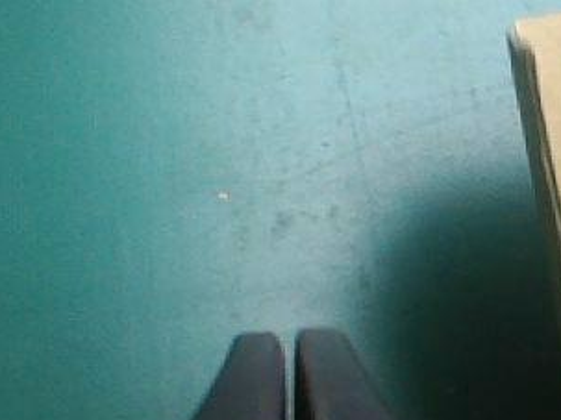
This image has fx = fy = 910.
The depth of point (536, 45) is 0.21 m.
The depth of point (182, 23) is 0.33 m.
The depth of point (21, 100) is 0.32 m.
